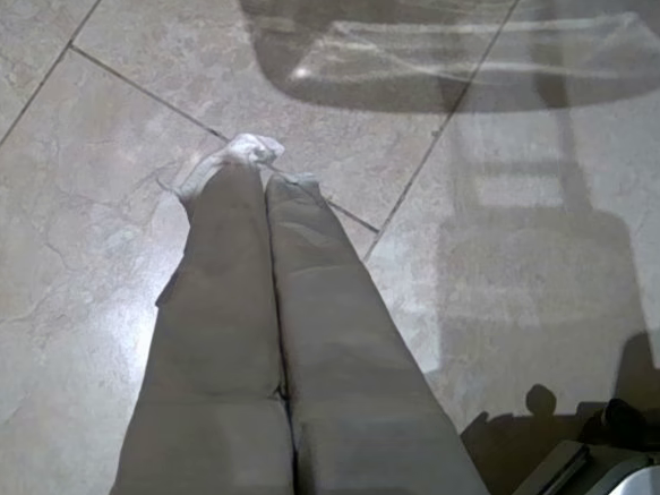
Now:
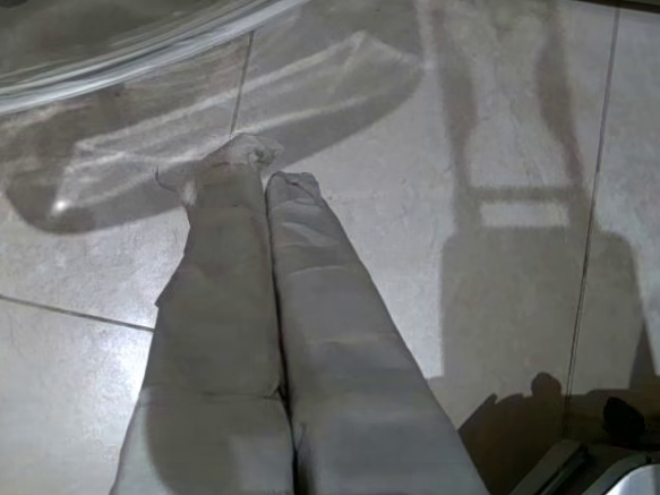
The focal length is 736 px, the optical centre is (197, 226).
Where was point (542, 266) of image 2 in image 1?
[543, 248]
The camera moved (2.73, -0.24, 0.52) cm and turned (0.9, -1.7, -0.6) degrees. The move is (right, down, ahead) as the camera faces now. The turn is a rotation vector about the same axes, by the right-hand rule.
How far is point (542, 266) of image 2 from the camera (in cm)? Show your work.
In image 1: (543, 248)
Lens distortion: small
With the camera's turn undone = (543, 248) rotated by (-0.9, 1.7, 0.6) degrees = (570, 264)
Disparity in x = 570 - 542 = 28 px
Pixels from centre = 570 - 197 = 373 px
Depth = (focal length × move right - pixels from centre × move ahead) / disparity = (736 × 2.73 - 373 × 0.52) / 28 = (2009.28 - 193.96) / 28 = 1815.32 / 28 = 64.8 cm
